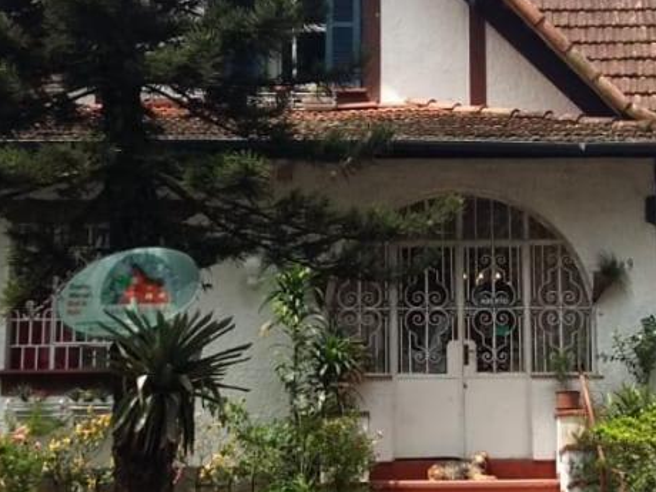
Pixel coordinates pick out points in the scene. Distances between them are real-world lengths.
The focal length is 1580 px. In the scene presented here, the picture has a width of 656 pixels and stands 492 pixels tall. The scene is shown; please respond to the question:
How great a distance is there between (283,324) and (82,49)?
10.5 feet

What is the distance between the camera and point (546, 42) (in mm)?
15270

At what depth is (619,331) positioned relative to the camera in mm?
14533

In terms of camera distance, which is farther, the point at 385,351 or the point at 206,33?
the point at 385,351

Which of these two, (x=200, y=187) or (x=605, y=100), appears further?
(x=605, y=100)

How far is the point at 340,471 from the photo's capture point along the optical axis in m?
13.0

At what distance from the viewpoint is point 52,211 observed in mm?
12257

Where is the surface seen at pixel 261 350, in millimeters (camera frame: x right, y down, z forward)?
(-599, 951, 14498)

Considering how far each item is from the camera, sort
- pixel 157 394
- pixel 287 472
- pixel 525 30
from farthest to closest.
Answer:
pixel 525 30 > pixel 287 472 > pixel 157 394

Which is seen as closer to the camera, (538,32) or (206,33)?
(206,33)

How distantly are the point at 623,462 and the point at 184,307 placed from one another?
12.3ft

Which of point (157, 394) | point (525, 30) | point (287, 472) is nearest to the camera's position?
point (157, 394)

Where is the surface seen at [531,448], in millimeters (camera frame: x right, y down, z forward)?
(1877, 1872, 14474)

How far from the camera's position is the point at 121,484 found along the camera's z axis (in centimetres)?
1135

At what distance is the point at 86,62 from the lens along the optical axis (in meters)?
12.2

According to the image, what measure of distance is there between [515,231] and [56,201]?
15.6 ft

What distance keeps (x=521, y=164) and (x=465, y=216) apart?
2.43ft

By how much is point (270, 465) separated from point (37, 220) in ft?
9.25

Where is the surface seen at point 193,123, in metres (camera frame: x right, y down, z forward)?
(-1.20, -1.10, 14.26)

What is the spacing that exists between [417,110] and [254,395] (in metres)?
3.24

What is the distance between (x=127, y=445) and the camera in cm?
1103

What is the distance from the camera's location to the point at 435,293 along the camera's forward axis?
49.3 ft

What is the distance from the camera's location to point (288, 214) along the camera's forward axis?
40.2 feet
